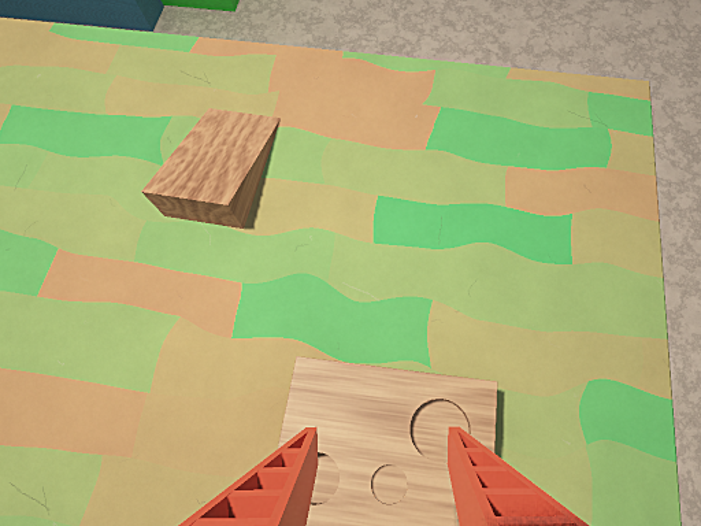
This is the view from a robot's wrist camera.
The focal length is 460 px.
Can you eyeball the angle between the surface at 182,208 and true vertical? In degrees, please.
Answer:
0 deg
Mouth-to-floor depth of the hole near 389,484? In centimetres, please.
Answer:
0.4 centimeters
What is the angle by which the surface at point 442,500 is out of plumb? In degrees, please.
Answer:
90 deg
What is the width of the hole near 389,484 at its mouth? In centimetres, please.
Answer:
2.4 centimeters
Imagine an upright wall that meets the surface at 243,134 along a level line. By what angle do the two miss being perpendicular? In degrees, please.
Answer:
18 deg
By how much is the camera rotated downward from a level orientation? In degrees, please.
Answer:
66 deg
